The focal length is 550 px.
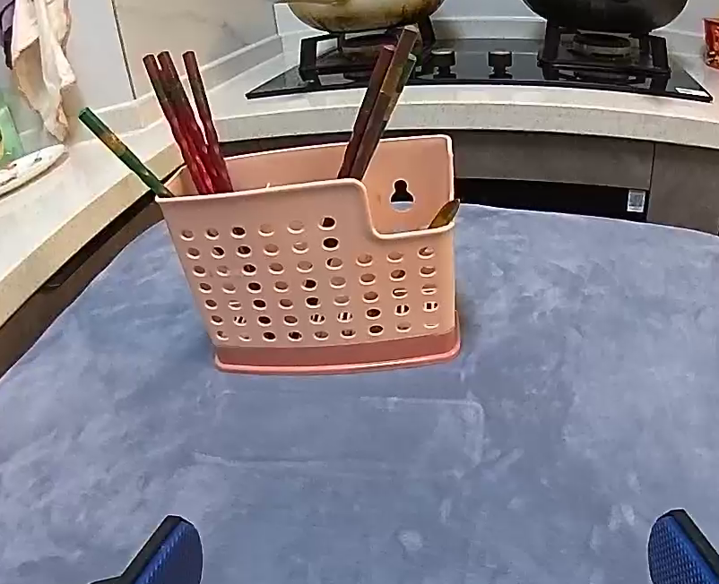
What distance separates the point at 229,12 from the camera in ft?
3.622

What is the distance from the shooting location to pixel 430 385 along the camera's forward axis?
36.8cm

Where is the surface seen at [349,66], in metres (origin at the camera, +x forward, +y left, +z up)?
(0.957, 0.027, 0.412)

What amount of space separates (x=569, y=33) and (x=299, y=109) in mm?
497

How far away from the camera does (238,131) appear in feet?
2.763

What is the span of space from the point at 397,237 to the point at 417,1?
733mm

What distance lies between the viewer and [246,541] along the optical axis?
28.6 centimetres

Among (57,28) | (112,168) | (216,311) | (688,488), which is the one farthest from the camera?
(57,28)

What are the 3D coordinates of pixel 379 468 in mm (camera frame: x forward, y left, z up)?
(318, -11, -104)

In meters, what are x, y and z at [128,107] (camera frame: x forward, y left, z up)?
(0.870, 0.403, 0.328)

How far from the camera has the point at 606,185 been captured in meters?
0.729

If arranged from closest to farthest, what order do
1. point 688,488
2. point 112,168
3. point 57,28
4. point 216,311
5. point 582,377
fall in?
point 688,488, point 582,377, point 216,311, point 112,168, point 57,28

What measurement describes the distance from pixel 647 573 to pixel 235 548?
8.88 inches

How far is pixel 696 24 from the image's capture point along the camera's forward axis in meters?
0.986

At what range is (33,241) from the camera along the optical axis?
568mm

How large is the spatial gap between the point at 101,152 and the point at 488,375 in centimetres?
75.2

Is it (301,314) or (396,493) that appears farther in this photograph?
(301,314)

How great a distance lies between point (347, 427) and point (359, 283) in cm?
9.2

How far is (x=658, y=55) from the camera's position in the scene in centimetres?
78.5

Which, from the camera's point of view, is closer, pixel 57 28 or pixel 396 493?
pixel 396 493

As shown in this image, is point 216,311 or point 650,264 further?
point 650,264

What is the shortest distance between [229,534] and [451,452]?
0.140 metres

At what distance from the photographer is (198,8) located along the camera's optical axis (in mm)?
999
